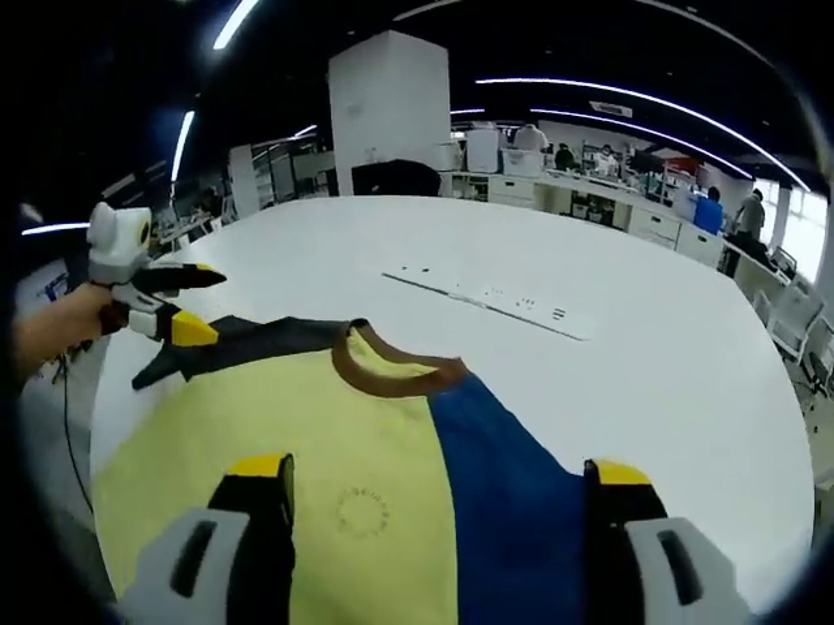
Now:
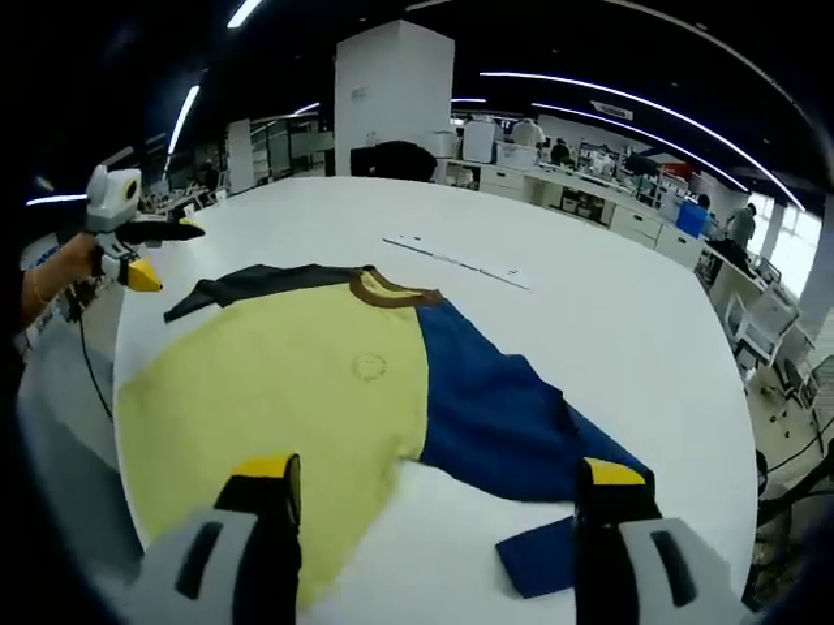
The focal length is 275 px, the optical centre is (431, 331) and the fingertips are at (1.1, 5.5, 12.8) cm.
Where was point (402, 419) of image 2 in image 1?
[419, 618]
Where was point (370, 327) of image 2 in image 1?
[362, 432]
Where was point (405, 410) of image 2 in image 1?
[424, 604]
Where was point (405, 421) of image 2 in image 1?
[425, 620]
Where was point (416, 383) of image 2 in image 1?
[437, 552]
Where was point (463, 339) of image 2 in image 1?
[506, 451]
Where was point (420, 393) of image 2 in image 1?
[445, 573]
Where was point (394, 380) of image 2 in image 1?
[402, 543]
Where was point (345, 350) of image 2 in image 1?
[327, 476]
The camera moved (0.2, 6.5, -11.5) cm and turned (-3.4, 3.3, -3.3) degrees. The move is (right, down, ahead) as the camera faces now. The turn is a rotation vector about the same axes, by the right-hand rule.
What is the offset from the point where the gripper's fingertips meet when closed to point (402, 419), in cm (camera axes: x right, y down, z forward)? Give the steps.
Match in image 1: (419, 618)
Lens distortion: too large to triangulate
Depth ≈ 21.1 cm
Right of the camera ≈ -2.4 cm
Down from the camera ≈ 7.0 cm
Offset = (right, down, depth) − fingertips = (-2.4, 7.0, 21.1) − (1.1, 5.5, 12.8) = (-3.5, 1.5, 8.3) cm
Would closing now pinch that exact spot? no
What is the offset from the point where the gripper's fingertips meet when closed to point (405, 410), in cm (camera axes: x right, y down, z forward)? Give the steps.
Match in image 1: (424, 604)
Lens distortion: too large to triangulate
Depth ≈ 21.8 cm
Right of the camera ≈ -2.1 cm
Down from the camera ≈ 6.5 cm
Offset = (right, down, depth) − fingertips = (-2.1, 6.5, 21.8) − (1.1, 5.5, 12.8) = (-3.2, 1.0, 9.0) cm
Would closing now pinch that exact spot? no
